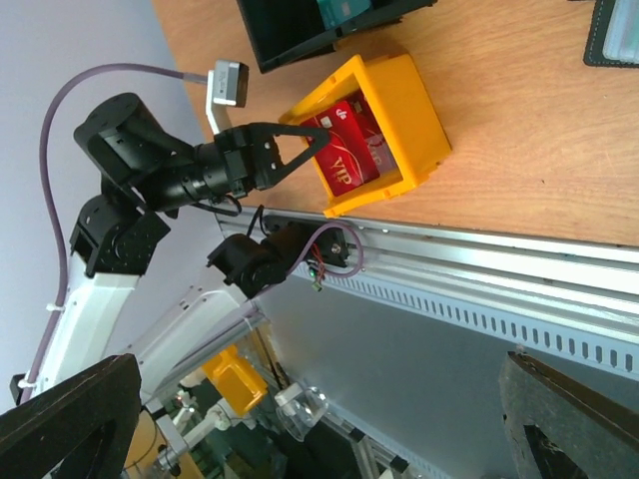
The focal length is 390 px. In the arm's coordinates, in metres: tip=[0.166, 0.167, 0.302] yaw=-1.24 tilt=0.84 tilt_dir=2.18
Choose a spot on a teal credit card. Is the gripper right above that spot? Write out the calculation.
Teal credit card: at (333, 14)
Going straight down, the gripper lands: right of the image
Error right in the image ≈ -0.269 m
Error up in the image ≈ 0.024 m
Image right, in the arm's axes = (cos(yaw), sin(yaw)) = (cos(-1.24), sin(-1.24)) = (0.325, -0.946)
Image up, in the arm's axes = (-sin(yaw), cos(yaw)) = (0.946, 0.325)
Move = error right × image right + error up × image up = -0.269 × (0.325, -0.946) + 0.024 × (0.946, 0.325) = (-0.065, 0.262) m
Goal = tip + move = (0.166, 0.167) + (-0.065, 0.262) = (0.101, 0.429) m
Length of the move = √((-0.065)² + 0.262²) = 0.270 m
Lined up (within 0.02 m)? 0.270 ≥ 0.02, so no
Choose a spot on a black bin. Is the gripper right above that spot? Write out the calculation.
Black bin: at (287, 32)
Going straight down, the gripper lands: right of the image
Error right in the image ≈ -0.311 m
Error up in the image ≈ 0.006 m
Image right, in the arm's axes = (cos(yaw), sin(yaw)) = (cos(-1.24), sin(-1.24)) = (0.325, -0.946)
Image up, in the arm's axes = (-sin(yaw), cos(yaw)) = (0.946, 0.325)
Move = error right × image right + error up × image up = -0.311 × (0.325, -0.946) + 0.006 × (0.946, 0.325) = (-0.095, 0.296) m
Goal = tip + move = (0.166, 0.167) + (-0.095, 0.296) = (0.071, 0.463) m
Length of the move = √((-0.095)² + 0.296²) = 0.311 m
Lined up (within 0.02 m)? 0.311 ≥ 0.02, so no
